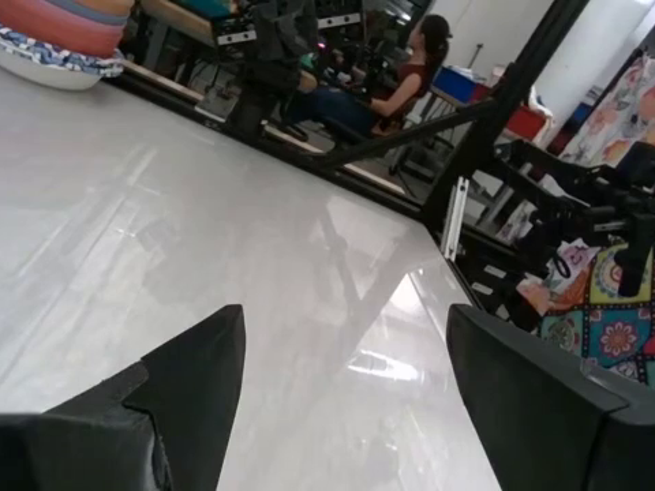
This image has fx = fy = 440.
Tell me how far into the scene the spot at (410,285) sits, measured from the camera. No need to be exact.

568 mm

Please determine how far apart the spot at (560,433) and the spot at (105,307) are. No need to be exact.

281 mm

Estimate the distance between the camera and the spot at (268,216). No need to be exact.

536 mm

